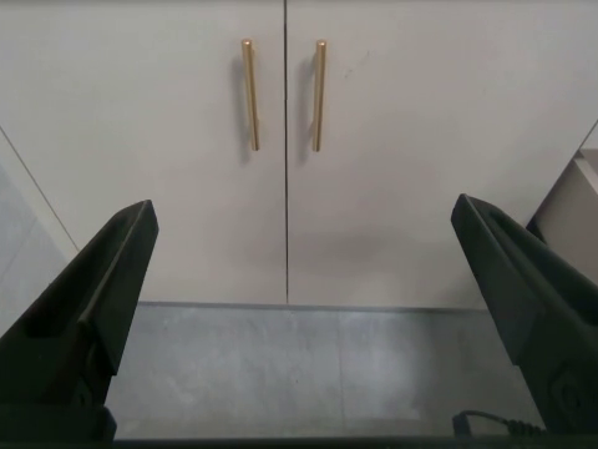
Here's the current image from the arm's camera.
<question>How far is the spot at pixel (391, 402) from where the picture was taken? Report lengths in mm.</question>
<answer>850mm</answer>
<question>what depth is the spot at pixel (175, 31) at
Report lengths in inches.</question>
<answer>17.4in</answer>
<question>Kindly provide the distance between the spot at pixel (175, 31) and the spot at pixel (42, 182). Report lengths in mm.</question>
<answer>341mm</answer>
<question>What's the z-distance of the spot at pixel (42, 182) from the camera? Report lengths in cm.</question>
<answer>60.4cm</answer>
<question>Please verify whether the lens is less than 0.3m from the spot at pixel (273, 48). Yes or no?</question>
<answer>no</answer>
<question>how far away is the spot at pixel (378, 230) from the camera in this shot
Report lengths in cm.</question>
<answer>70.1cm</answer>
